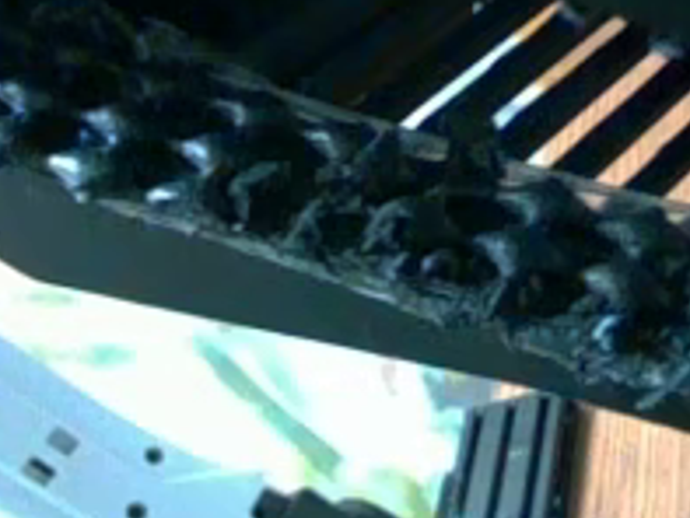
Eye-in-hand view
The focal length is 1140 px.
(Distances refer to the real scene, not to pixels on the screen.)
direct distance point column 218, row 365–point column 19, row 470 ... 83.6 centimeters
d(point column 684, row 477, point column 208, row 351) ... 72.7 centimeters
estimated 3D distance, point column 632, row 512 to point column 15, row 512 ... 27.9 centimeters
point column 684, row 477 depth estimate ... 51.1 centimeters
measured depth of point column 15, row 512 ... 35.3 centimeters
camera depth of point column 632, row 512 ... 51.5 centimeters
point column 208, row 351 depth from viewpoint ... 118.1 centimeters
